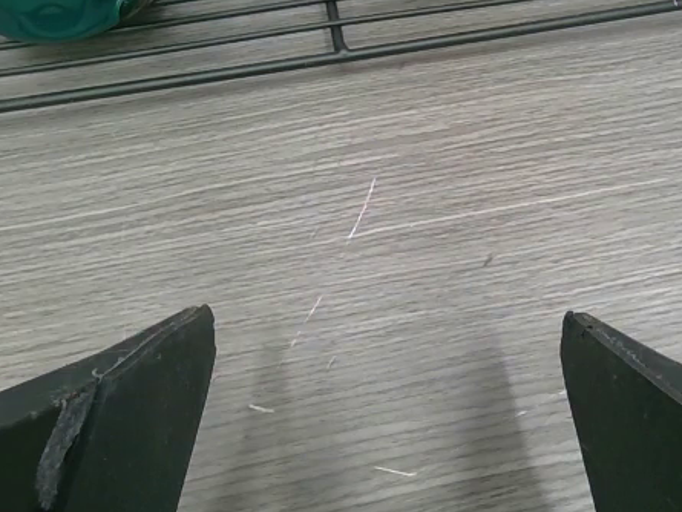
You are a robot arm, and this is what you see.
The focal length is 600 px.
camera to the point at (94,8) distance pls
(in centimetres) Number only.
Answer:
24.2
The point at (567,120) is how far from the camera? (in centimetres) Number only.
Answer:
23.9
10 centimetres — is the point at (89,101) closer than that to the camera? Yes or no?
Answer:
no
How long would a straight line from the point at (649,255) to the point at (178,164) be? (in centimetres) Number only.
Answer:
18.3
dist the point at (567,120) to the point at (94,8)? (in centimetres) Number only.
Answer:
19.4
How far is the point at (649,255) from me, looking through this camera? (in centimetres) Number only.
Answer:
20.7
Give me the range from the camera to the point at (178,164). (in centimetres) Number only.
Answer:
24.6
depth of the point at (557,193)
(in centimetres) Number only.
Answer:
22.3
